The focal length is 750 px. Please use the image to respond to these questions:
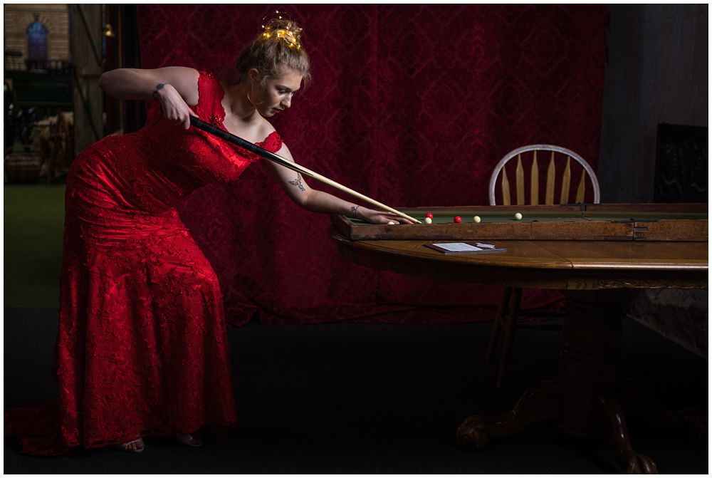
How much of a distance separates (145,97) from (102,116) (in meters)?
8.98

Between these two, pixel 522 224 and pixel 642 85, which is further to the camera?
pixel 642 85

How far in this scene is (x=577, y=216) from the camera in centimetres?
258

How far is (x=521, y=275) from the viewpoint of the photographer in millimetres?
1858

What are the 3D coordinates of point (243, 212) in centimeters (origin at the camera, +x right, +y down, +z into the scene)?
(-59, -14, 395)

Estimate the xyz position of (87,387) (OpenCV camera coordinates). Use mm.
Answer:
(-817, 450, 2287)

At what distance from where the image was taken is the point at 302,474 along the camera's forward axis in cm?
225

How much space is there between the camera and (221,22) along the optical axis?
3.74m

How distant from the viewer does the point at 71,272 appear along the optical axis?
2326 mm

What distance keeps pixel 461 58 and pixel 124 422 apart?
101 inches

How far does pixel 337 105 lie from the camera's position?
12.9 feet

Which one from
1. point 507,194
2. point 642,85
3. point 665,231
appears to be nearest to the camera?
point 665,231

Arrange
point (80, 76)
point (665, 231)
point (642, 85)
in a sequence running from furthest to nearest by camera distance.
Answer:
point (80, 76) > point (642, 85) > point (665, 231)

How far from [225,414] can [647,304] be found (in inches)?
99.1

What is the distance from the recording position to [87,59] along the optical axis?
12.3 metres

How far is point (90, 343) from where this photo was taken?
229cm

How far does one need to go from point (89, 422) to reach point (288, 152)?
1074mm

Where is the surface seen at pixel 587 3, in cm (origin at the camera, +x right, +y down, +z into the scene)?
(122, -123, 395)

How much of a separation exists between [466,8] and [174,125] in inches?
85.5

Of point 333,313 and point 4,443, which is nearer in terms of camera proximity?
point 4,443

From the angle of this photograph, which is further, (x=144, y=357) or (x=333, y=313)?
(x=333, y=313)

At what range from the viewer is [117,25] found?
12.7 feet

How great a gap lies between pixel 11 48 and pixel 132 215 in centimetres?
1463
